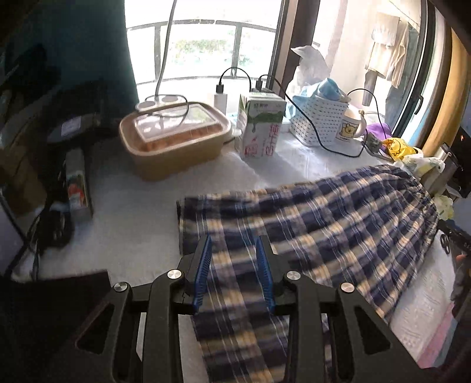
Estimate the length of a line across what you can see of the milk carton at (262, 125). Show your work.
Real span ≈ 7.1 cm
Opposite edges: (236, 123), (280, 127)
Apparent span = sqrt((280 - 236)^2 + (127 - 123)^2) = 44 px
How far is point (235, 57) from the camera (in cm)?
142.6
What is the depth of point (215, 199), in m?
0.210
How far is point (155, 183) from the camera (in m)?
0.239
